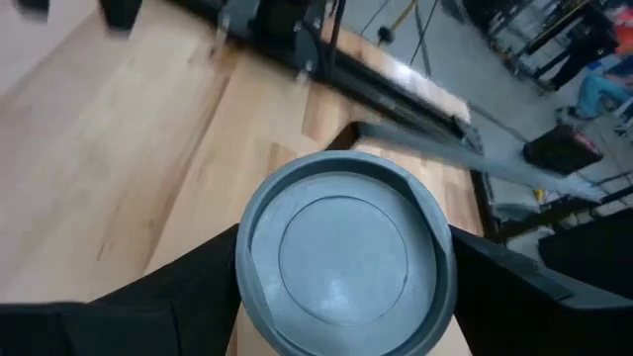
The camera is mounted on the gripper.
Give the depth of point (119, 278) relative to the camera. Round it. 21 centimeters
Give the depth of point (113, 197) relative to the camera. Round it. 24 centimeters
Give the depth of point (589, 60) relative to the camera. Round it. 392 centimeters
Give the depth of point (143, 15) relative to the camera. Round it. 34 centimeters
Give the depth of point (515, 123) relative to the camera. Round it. 344 centimeters
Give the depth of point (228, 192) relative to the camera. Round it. 29 centimeters
